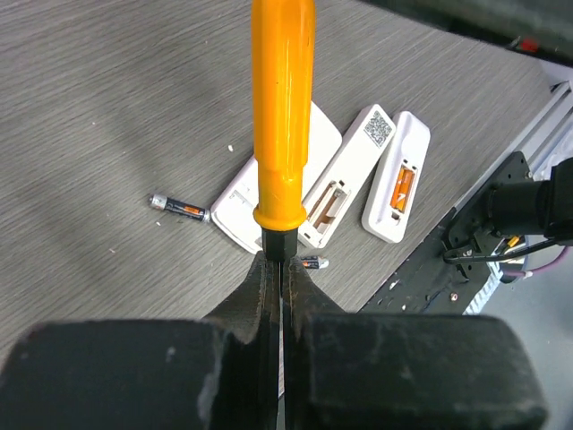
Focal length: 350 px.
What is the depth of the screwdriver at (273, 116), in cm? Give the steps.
Actual span ~ 1.7 cm
Edge pixels: (253, 116), (310, 116)
Span in pixels = 310 - 253 = 57 px
Distance = focal length * actual span / span in pixels = 350 * 1.7 / 57 = 10.4 cm
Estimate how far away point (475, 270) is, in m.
0.417
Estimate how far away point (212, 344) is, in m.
0.033
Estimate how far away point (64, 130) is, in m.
0.221
